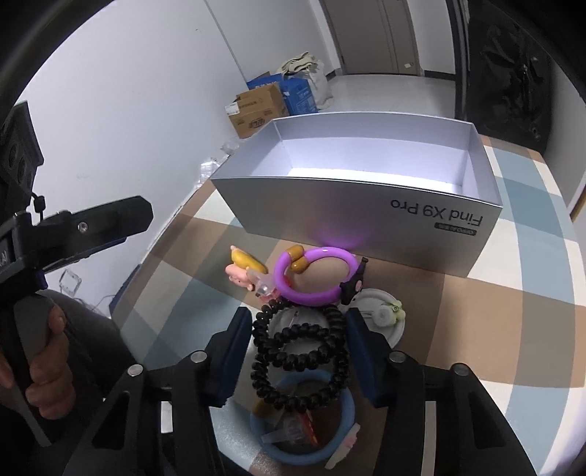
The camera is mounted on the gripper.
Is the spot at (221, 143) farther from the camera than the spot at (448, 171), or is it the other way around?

Probably the spot at (221, 143).

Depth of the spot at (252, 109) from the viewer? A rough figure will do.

Roughly 0.93 metres from the viewpoint.

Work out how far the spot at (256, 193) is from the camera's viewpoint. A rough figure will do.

Maybe 0.14 metres.

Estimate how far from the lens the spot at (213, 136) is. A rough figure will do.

Maybe 1.01 metres.

